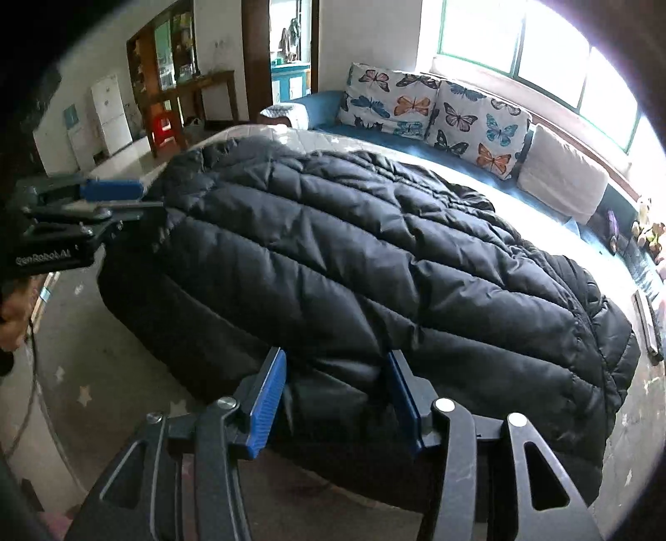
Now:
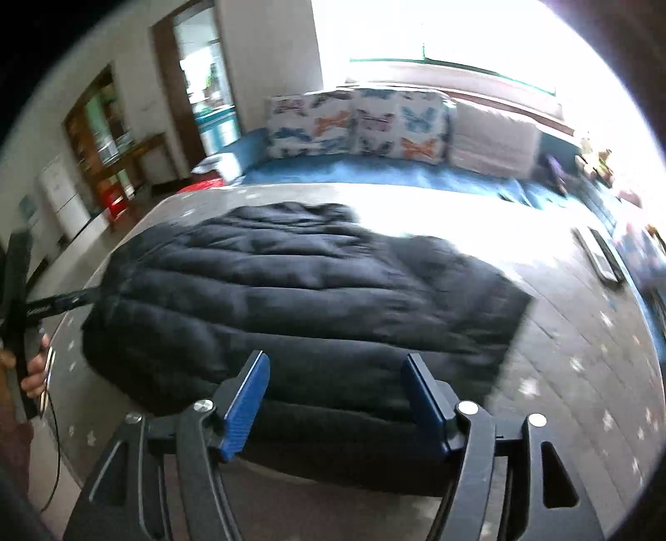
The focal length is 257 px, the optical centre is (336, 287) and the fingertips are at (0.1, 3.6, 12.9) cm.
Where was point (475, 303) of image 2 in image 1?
[617, 345]
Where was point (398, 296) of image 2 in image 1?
[575, 319]
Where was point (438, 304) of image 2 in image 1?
[595, 336]
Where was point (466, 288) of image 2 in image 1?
[608, 327]
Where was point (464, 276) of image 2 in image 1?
[607, 315]
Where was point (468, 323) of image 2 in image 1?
[614, 364]
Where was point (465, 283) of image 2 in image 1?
[608, 322]
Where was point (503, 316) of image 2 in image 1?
[630, 364]
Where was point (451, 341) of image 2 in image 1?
[605, 378]
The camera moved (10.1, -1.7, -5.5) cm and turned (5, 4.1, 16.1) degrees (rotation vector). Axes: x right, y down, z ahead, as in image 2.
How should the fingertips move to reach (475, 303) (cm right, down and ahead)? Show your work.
Same point in image 1: (617, 345)
Lens distortion: too large to triangulate
Estimated depth ≈ 15.9 cm
Right of the camera ≈ 9.7 cm
Down from the camera ≈ 1.1 cm
Offset = (right, down, depth) − fingertips = (9.7, 1.1, 15.9) − (0.1, 3.6, 12.9) = (9.6, -2.5, 3.0) cm
Between the fingers? no
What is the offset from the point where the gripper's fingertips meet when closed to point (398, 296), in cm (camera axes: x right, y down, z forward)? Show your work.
Same point in image 1: (575, 319)
Lens distortion: too large to triangulate
Estimated depth ≈ 17.4 cm
Right of the camera = (x − centre x) × depth ÷ focal length = (398 − 336) × 17.4 ÷ 257 = 4.2 cm
Down from the camera = (y − centre y) × depth ÷ focal length = (296 − 287) × 17.4 ÷ 257 = 0.6 cm
Offset = (right, down, depth) − fingertips = (4.2, 0.6, 17.4) − (0.1, 3.6, 12.9) = (4.1, -3.0, 4.5) cm
Between the fingers? no
